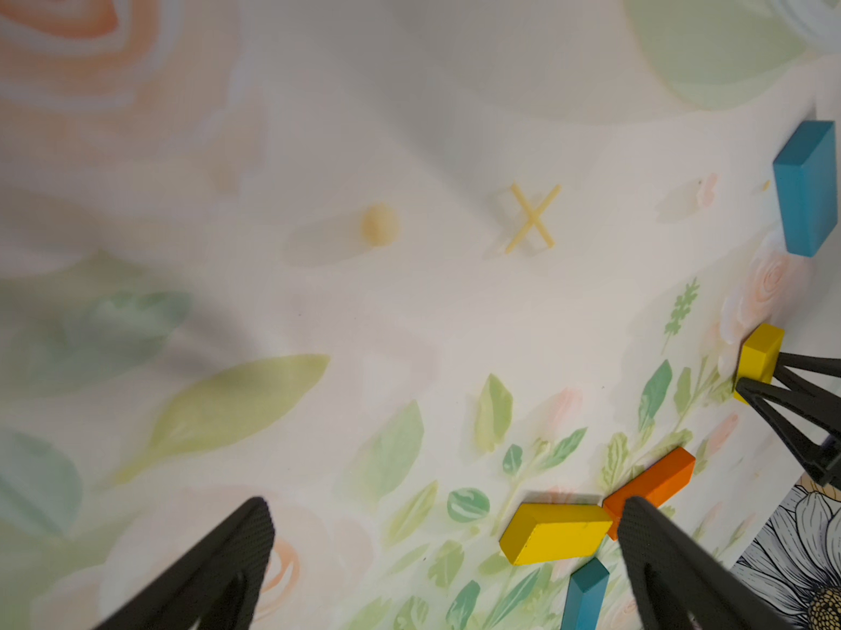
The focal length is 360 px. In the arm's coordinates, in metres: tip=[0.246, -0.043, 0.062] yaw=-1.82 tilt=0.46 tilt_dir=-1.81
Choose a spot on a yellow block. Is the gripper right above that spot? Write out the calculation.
Yellow block: at (553, 532)
Where the gripper would land: (387, 391)
Error right in the picture ≈ 0.091 m
Error up in the picture ≈ -0.121 m
Picture right, in the arm's axes = (cos(yaw), sin(yaw)) = (cos(-1.82), sin(-1.82)) = (-0.247, -0.969)
Picture up, in the arm's axes = (-sin(yaw), cos(yaw)) = (0.969, -0.247)
Move = error right · picture right + error up · picture up = 0.091 · (-0.247, -0.969) + (-0.121) · (0.969, -0.247) = (-0.140, -0.058) m
New position = tip + move = (0.246, -0.043) + (-0.140, -0.058) = (0.106, -0.101) m
Length of the move = √((-0.140)² + (-0.058)²) = 0.152 m
Lined up (within 0.02 m)? 0.152 ≥ 0.02, so no
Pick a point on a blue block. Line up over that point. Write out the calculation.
Blue block: at (805, 163)
Where the gripper would land: (387, 391)
Error right in the picture ≈ 0.247 m
Error up in the picture ≈ 0.067 m
Picture right, in the arm's axes = (cos(yaw), sin(yaw)) = (cos(-1.82), sin(-1.82)) = (-0.247, -0.969)
Picture up, in the arm's axes = (-sin(yaw), cos(yaw)) = (0.969, -0.247)
Move = error right · picture right + error up · picture up = 0.247 · (-0.247, -0.969) + 0.067 · (0.969, -0.247) = (0.004, -0.256) m
New position = tip + move = (0.246, -0.043) + (0.004, -0.256) = (0.250, -0.299) m
Length of the move = √(0.004² + (-0.256)²) = 0.256 m
Lined up before moving (within 0.02 m)? 0.256 ≥ 0.02, so no
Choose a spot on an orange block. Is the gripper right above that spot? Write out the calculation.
Orange block: at (668, 475)
Where the gripper would land: (387, 391)
Error right in the picture ≈ 0.209 m
Error up in the picture ≈ -0.141 m
Picture right, in the arm's axes = (cos(yaw), sin(yaw)) = (cos(-1.82), sin(-1.82)) = (-0.247, -0.969)
Picture up, in the arm's axes = (-sin(yaw), cos(yaw)) = (0.969, -0.247)
Move = error right · picture right + error up · picture up = 0.209 · (-0.247, -0.969) + (-0.141) · (0.969, -0.247) = (-0.188, -0.168) m
New position = tip + move = (0.246, -0.043) + (-0.188, -0.168) = (0.058, -0.211) m
Length of the move = √((-0.188)² + (-0.168)²) = 0.252 m
Lined up (within 0.02 m)? 0.252 ≥ 0.02, so no
